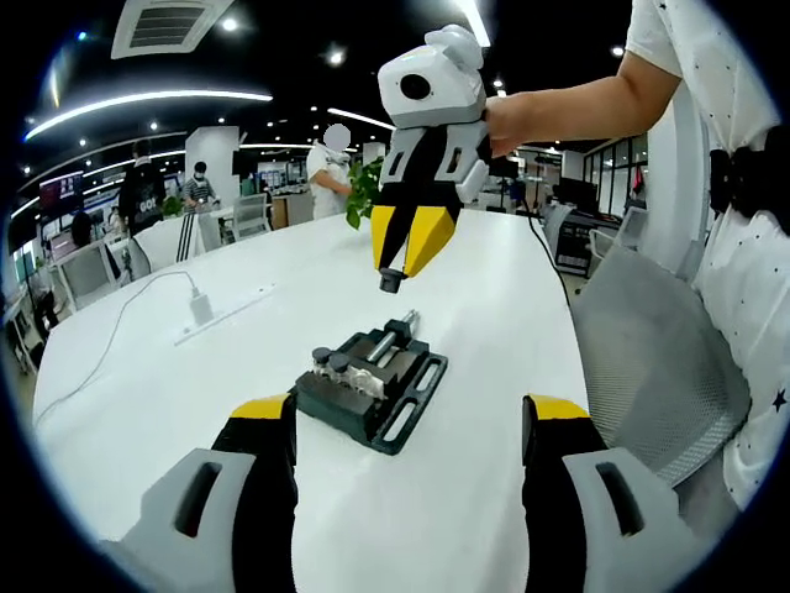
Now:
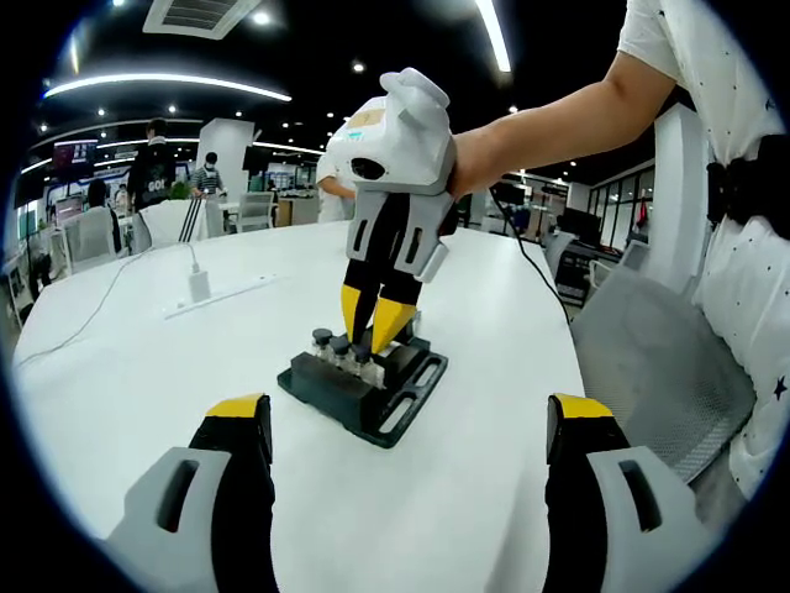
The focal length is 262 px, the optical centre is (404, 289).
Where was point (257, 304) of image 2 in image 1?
[259, 319]
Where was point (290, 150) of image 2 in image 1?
[278, 147]
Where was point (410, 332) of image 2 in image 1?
[408, 336]
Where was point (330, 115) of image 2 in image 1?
[313, 109]
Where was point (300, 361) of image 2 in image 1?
[303, 381]
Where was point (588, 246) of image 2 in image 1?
[586, 215]
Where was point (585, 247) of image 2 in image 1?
[584, 216]
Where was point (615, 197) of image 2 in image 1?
[609, 162]
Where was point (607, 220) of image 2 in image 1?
[604, 186]
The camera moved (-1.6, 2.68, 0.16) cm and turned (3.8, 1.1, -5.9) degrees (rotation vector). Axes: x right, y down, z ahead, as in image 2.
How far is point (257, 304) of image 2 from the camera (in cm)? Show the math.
Match in image 1: (259, 319)
Lens distortion: too large to triangulate
Estimated depth ≈ 39.3 cm
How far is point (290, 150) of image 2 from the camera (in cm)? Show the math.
Match in image 1: (278, 147)
Lens distortion: too large to triangulate
Estimated depth ≈ 531.4 cm
